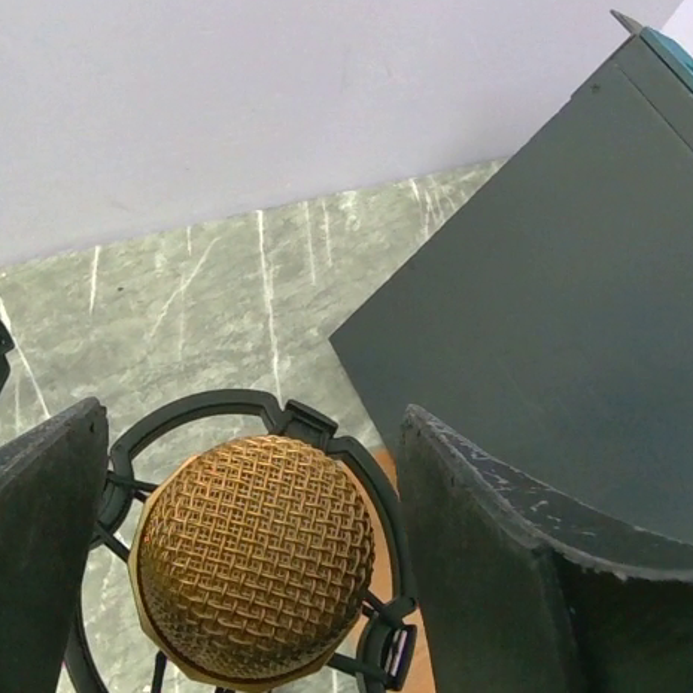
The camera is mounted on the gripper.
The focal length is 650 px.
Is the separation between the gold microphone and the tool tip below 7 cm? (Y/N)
Y

